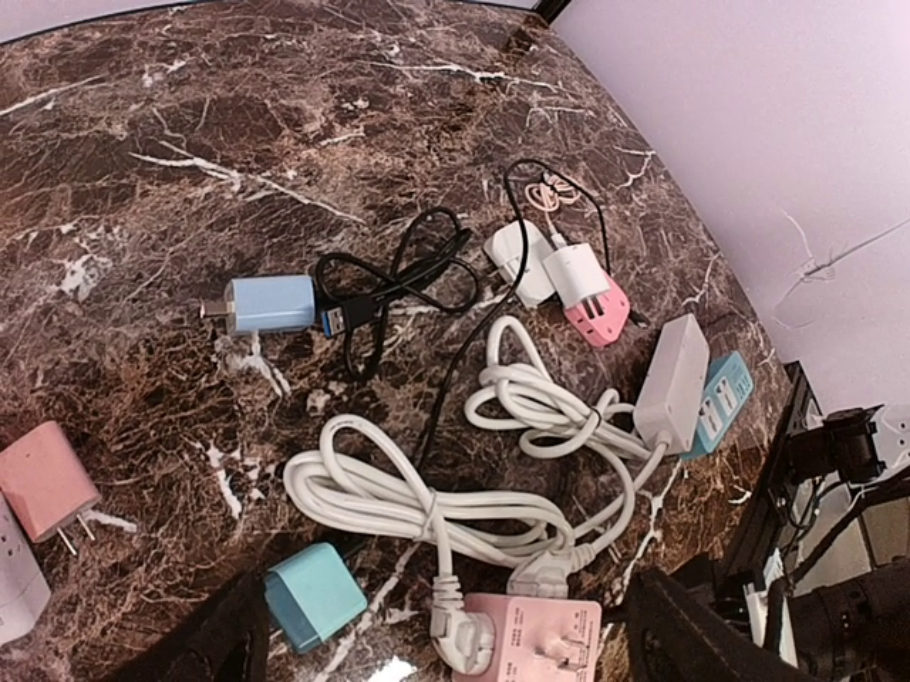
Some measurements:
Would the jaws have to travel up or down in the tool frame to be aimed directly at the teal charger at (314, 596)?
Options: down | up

down

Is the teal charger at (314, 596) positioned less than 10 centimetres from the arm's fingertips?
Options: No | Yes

No

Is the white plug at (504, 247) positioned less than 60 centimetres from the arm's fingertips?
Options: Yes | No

Yes

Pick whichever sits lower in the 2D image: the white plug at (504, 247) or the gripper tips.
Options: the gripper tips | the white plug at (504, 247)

the gripper tips

